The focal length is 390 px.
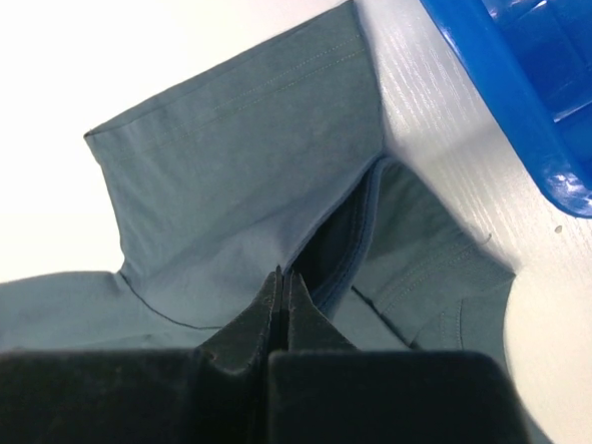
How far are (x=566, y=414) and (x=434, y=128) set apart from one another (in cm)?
17.4

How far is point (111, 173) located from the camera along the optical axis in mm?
281

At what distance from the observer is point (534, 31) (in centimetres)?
15.5

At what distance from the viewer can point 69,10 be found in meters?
0.24

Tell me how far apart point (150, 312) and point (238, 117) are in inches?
7.07

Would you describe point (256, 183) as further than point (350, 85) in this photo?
Yes

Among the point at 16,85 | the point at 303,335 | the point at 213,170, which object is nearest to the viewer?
the point at 303,335

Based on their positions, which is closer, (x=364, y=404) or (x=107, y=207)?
(x=364, y=404)

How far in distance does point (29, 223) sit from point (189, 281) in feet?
0.56

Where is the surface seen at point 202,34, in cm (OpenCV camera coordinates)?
(-5.1, -10.2, 21.6)

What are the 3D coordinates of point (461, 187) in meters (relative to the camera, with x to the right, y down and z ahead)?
(0.081, -0.017, 0.191)

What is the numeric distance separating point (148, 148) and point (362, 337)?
0.18m

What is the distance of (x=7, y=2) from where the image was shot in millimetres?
261

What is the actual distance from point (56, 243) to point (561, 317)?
0.37 m

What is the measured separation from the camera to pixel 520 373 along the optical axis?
0.21 meters

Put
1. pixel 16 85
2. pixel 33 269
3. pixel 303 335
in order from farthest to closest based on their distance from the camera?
1. pixel 33 269
2. pixel 16 85
3. pixel 303 335

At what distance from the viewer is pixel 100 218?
0.30 metres

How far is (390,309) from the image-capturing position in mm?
227

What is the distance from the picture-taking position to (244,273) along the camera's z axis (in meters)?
0.25

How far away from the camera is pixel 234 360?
71 mm

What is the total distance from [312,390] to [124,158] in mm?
272

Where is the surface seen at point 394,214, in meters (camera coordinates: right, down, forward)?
(0.052, -0.004, 0.207)

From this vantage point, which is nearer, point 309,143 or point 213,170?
point 309,143
